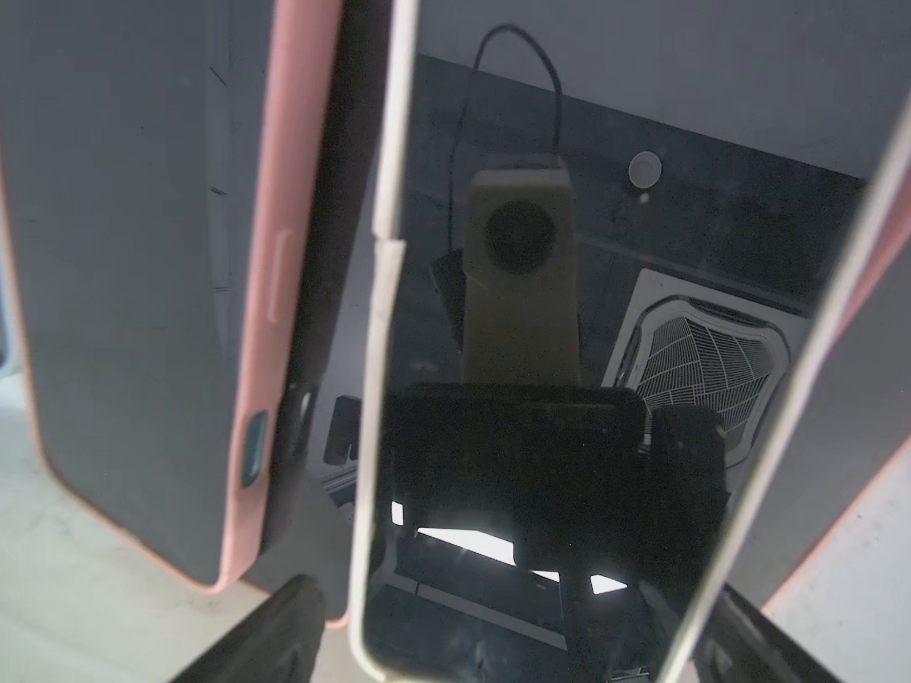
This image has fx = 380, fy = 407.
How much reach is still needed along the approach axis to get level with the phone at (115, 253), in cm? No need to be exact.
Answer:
2 centimeters
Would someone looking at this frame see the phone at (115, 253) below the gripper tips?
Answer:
No
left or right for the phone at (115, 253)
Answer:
Left
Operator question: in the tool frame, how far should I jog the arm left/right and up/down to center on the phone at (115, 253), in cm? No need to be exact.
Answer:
9 centimeters left, 7 centimeters up
